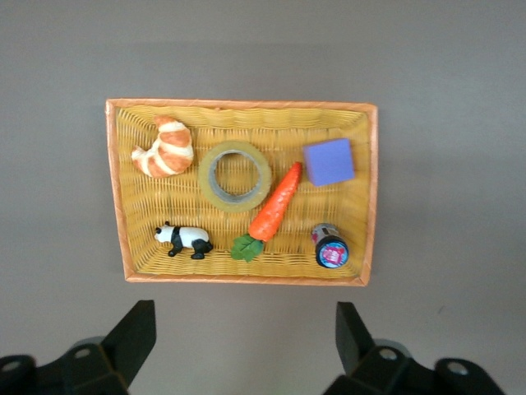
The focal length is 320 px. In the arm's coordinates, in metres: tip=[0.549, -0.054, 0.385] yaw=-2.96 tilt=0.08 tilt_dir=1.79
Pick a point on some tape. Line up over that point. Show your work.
Tape: pixel (233, 203)
Spot straight below the gripper: (258, 204)
Offset right in the image ≈ -0.040 m
Offset up in the image ≈ 0.001 m
Image right, in the arm's axes = (cos(yaw), sin(yaw)) = (cos(-2.96), sin(-2.96)) = (-0.984, -0.181)
Image up, in the arm's axes = (-sin(yaw), cos(yaw)) = (0.181, -0.984)
Move = offset right × image right + offset up × image up = -0.040 × (-0.984, -0.181) + 0.001 × (0.181, -0.984) = (0.040, 0.006) m
Target = tip + move = (0.549, -0.054) + (0.040, 0.006) = (0.589, -0.048) m
Distance to move = √(0.040² + 0.006²) = 0.040 m
Lined up already (within 0.02 m)? 0.040 ≥ 0.02, so no
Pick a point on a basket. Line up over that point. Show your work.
Basket: pixel (278, 127)
Spot straight below the gripper: (258, 204)
Offset right in the image ≈ 0.033 m
Offset up in the image ≈ 0.117 m
Image right, in the arm's axes = (cos(yaw), sin(yaw)) = (cos(-2.96), sin(-2.96)) = (-0.984, -0.181)
Image up, in the arm's axes = (-sin(yaw), cos(yaw)) = (0.181, -0.984)
Move = offset right × image right + offset up × image up = 0.033 × (-0.984, -0.181) + 0.117 × (0.181, -0.984) = (-0.011, -0.121) m
Target = tip + move = (0.549, -0.054) + (-0.011, -0.121) = (0.538, -0.175) m
Distance to move = √((-0.011)² + (-0.121)²) = 0.121 m
Lined up already (within 0.02 m)? 0.121 ≥ 0.02, so no
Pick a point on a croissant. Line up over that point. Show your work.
Croissant: pixel (168, 156)
Spot straight below the gripper: (258, 204)
Offset right in the image ≈ -0.135 m
Offset up in the image ≈ 0.076 m
Image right, in the arm's axes = (cos(yaw), sin(yaw)) = (cos(-2.96), sin(-2.96)) = (-0.984, -0.181)
Image up, in the arm's axes = (-sin(yaw), cos(yaw)) = (0.181, -0.984)
Move = offset right × image right + offset up × image up = -0.135 × (-0.984, -0.181) + 0.076 × (0.181, -0.984) = (0.147, -0.050) m
Target = tip + move = (0.549, -0.054) + (0.147, -0.050) = (0.696, -0.104) m
Distance to move = √(0.147² + (-0.050)²) = 0.155 m
Lined up already (within 0.02 m)? 0.155 ≥ 0.02, so no
